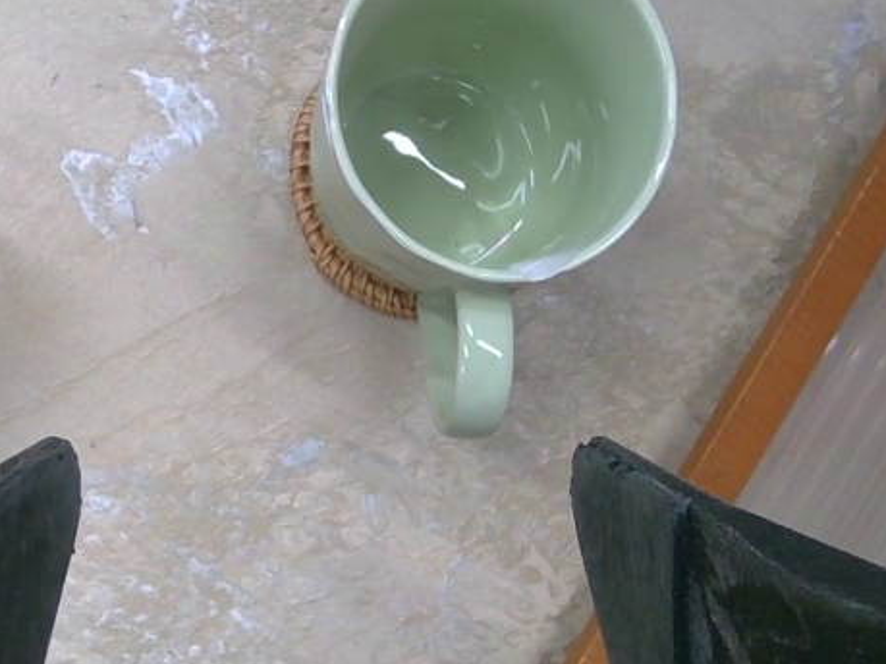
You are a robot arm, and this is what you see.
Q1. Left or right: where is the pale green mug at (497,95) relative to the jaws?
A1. Right, that's it.

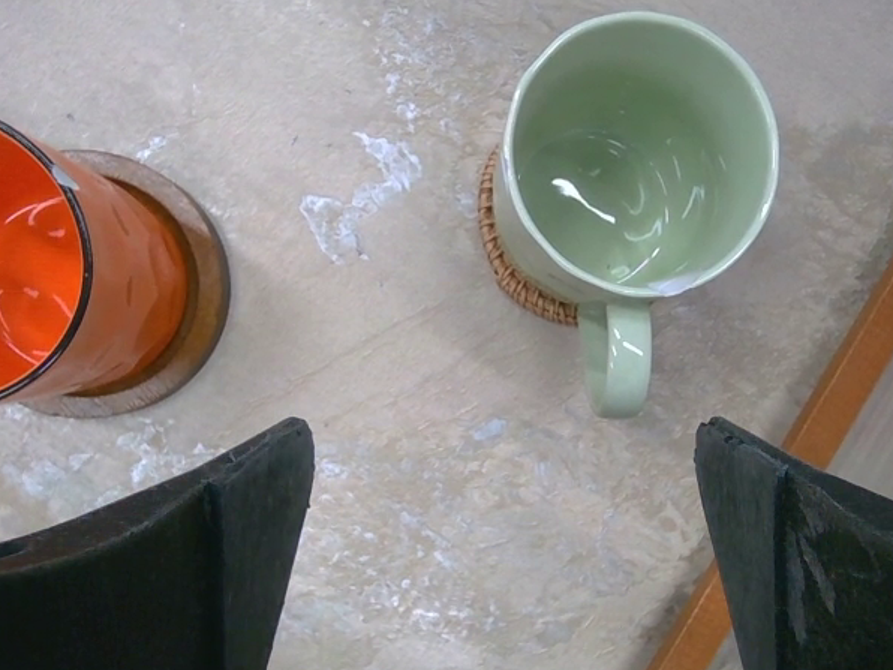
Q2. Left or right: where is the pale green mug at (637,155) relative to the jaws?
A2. Right, that's it.

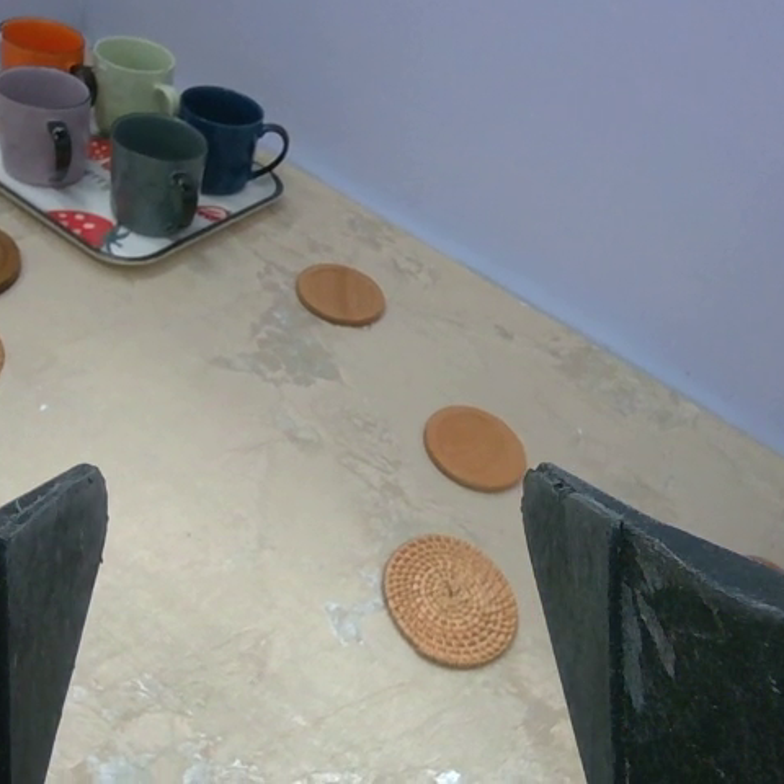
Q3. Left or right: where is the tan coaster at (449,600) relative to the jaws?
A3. Right, that's it.

